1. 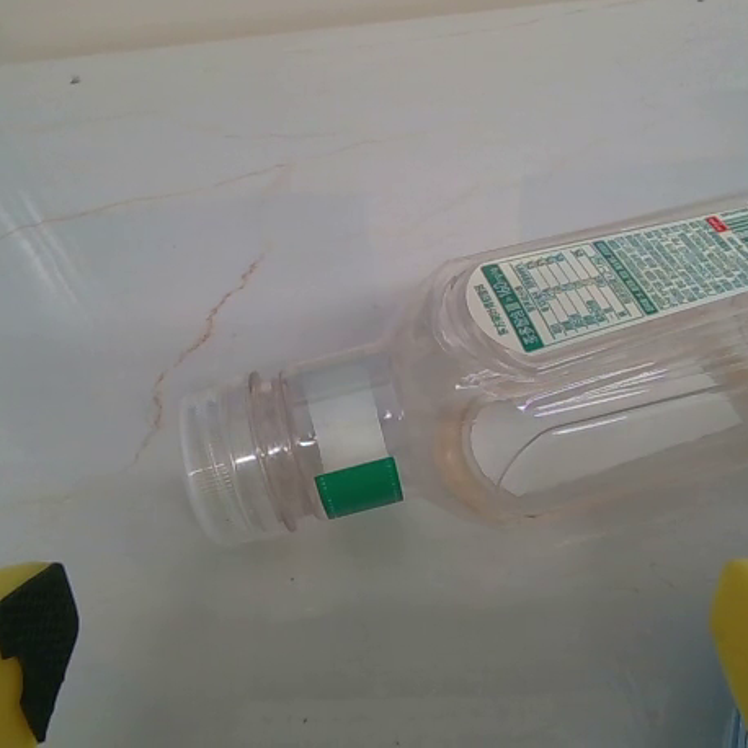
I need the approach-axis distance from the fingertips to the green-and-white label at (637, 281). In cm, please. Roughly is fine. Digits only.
7
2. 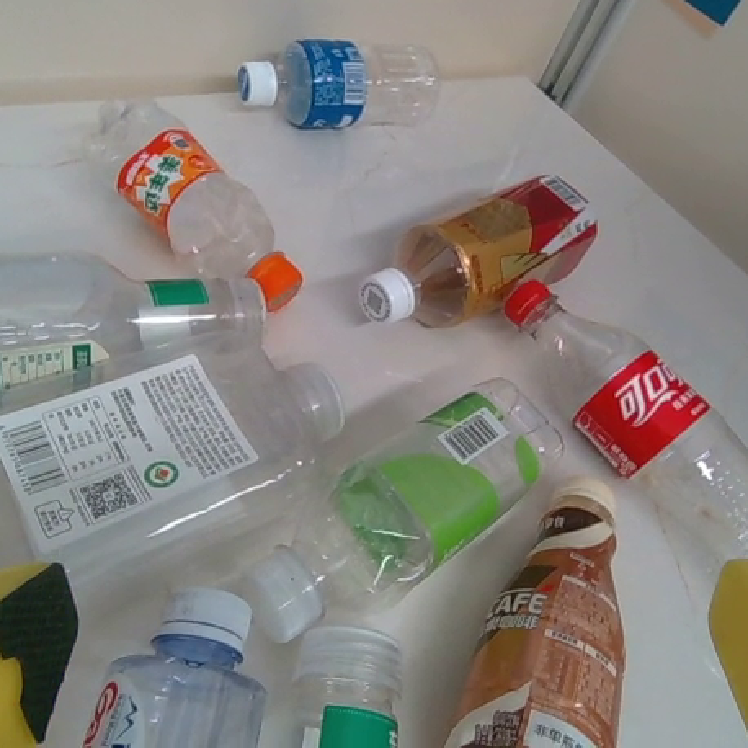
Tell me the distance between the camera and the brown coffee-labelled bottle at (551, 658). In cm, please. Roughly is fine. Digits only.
24
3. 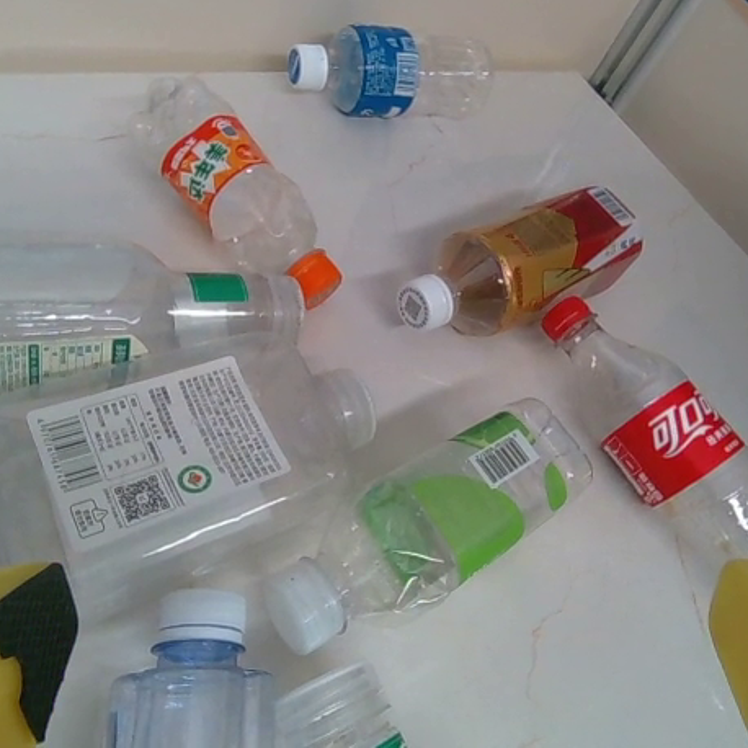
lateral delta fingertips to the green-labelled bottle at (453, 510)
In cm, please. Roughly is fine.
3 to the right
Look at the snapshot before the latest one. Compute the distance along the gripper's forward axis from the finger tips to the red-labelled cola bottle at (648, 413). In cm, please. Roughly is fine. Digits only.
23
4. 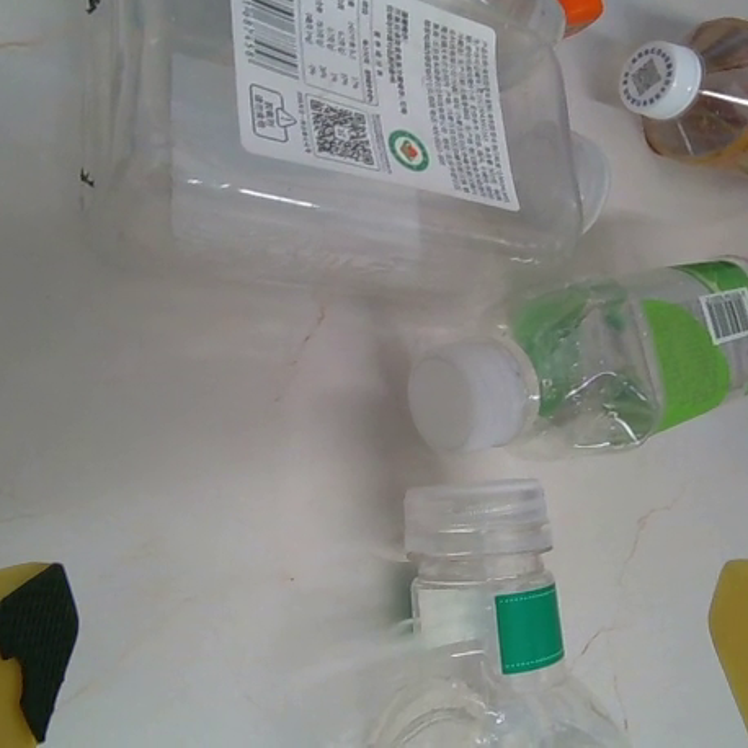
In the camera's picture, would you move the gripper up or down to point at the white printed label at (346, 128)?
up
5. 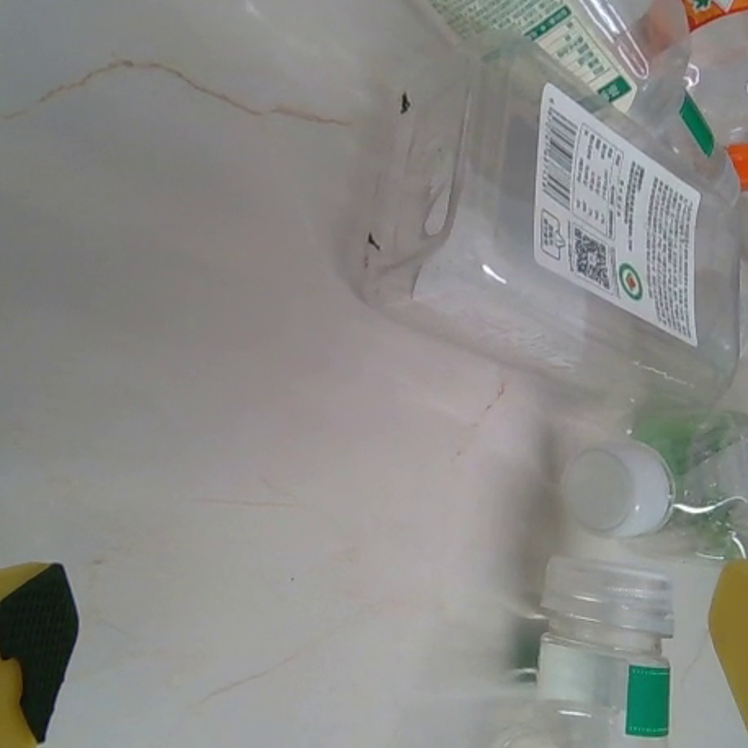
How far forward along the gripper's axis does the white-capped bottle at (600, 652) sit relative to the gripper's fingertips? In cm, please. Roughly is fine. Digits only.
6
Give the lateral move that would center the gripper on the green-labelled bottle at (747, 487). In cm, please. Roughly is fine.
13 to the right
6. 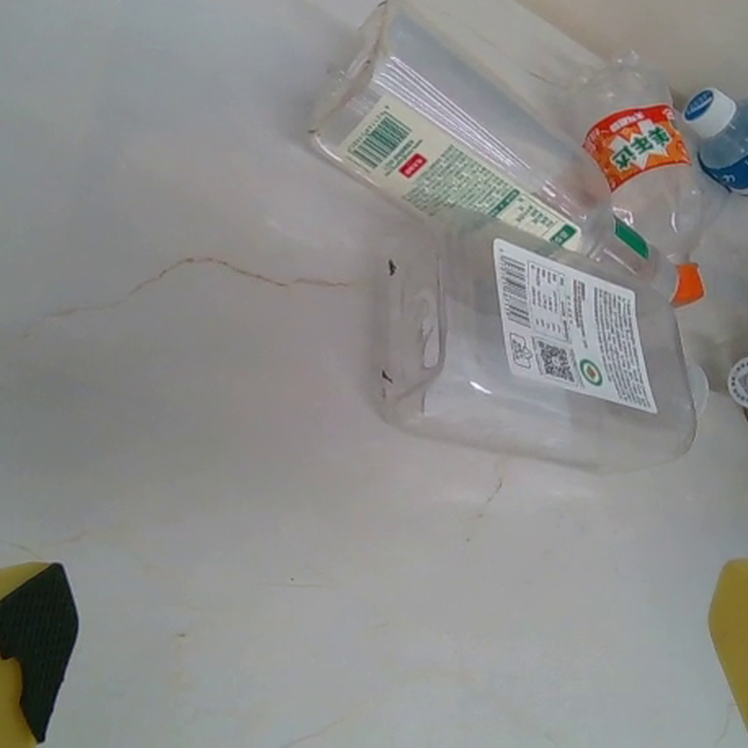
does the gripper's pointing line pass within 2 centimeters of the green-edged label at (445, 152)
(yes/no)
No.
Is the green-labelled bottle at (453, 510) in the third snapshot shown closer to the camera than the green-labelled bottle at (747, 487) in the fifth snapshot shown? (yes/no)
No.
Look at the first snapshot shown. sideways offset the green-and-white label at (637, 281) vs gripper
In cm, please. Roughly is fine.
6 to the right
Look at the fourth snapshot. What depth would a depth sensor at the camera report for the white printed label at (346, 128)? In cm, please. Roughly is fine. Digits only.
16
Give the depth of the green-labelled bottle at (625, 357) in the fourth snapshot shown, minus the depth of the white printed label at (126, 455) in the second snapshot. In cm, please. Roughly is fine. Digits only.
-5
